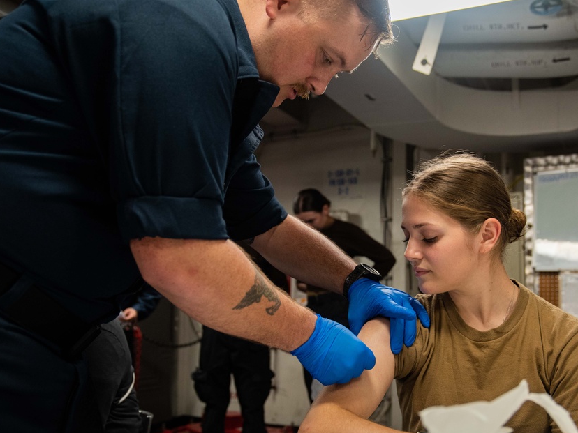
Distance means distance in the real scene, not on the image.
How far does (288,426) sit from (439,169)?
3.90 m

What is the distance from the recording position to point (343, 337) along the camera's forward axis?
1.01 m

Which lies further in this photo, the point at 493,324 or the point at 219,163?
the point at 493,324

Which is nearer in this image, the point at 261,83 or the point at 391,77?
the point at 261,83

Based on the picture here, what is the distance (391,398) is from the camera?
4455 mm

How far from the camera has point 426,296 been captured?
155 cm

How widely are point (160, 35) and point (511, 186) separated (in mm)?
4412

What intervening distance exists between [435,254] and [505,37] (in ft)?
8.71

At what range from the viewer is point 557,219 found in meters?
4.00

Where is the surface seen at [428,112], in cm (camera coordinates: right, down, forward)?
(98, -73, 397)

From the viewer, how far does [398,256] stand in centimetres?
481

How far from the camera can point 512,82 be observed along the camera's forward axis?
421 centimetres

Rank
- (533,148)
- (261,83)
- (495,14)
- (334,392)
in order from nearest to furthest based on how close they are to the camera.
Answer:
(261,83), (334,392), (495,14), (533,148)

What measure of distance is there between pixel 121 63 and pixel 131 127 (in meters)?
0.09

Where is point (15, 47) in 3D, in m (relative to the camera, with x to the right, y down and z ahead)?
(-0.39, -0.24, 0.79)

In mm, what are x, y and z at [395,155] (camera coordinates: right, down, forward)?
(918, -531, 4878)

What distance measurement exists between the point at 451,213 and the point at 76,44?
97cm

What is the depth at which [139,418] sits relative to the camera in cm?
208

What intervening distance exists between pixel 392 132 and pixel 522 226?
2977mm

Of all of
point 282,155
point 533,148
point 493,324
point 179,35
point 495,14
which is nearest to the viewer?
point 179,35

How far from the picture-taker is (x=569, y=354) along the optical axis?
126cm

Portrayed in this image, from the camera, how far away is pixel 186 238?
715 mm

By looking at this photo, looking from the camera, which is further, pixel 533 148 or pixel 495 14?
pixel 533 148
